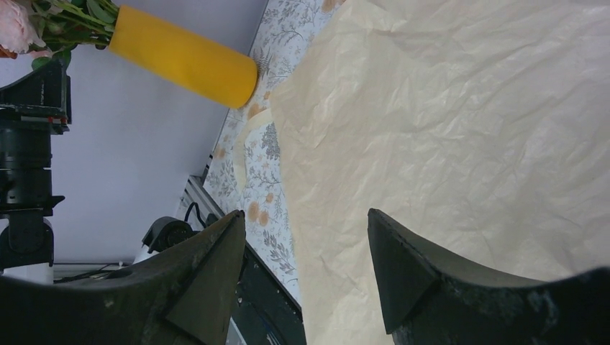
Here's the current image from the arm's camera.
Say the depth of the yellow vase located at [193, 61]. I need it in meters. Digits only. 0.595
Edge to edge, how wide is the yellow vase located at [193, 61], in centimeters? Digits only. 10.3
